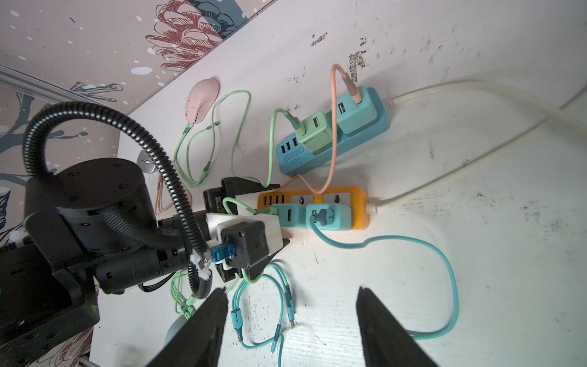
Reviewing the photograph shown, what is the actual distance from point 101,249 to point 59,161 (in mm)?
741

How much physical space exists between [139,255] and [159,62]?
603mm

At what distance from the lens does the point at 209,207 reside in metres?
0.243

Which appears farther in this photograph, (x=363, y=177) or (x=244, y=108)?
(x=244, y=108)

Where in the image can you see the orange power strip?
[359,193]

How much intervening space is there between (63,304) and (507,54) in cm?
47.4

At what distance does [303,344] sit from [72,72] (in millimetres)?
890

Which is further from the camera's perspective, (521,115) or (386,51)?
(386,51)

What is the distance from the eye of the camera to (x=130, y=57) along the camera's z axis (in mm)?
573

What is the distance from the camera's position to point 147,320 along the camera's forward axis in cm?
46.4

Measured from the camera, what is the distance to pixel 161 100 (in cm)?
61.5

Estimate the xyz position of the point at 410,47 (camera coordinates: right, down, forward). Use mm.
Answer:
(156, -165, 271)

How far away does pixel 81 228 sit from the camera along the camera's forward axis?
6.08 inches

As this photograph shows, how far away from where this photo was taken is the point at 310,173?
31.6 centimetres

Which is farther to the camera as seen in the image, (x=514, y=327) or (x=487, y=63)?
(x=487, y=63)

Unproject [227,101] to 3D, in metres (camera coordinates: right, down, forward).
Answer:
(-0.140, -0.163, 0.450)

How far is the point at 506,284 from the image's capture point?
191 mm

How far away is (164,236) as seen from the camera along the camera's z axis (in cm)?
19.9
